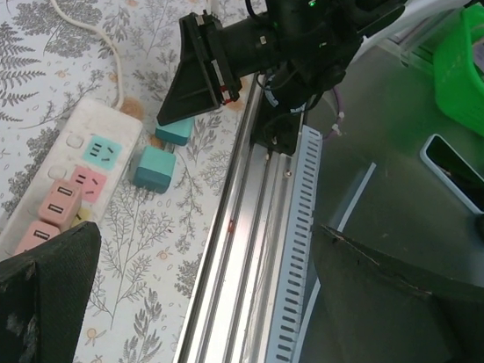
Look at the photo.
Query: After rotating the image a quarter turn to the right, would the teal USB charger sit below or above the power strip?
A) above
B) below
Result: B)
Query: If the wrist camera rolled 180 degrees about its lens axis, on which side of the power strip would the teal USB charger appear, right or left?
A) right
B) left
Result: B)
